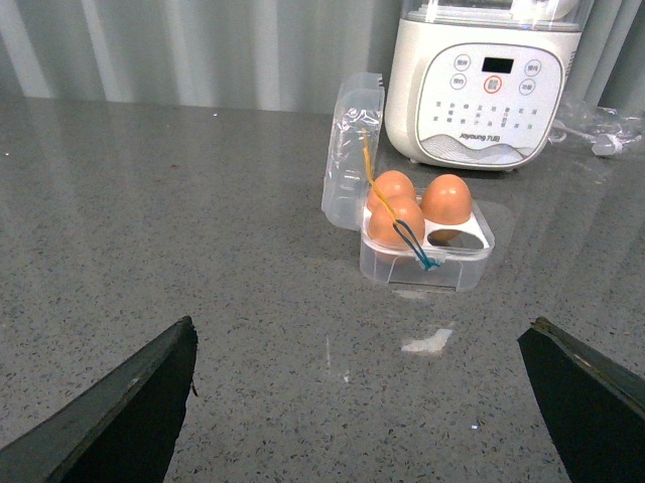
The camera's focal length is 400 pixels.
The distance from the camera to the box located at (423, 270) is 30.2 cm.
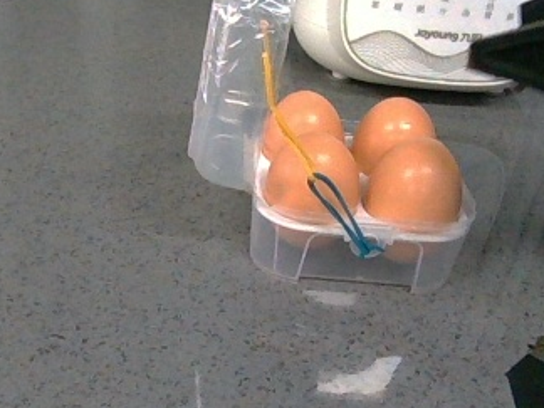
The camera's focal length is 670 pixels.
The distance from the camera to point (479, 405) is 26.6 cm.
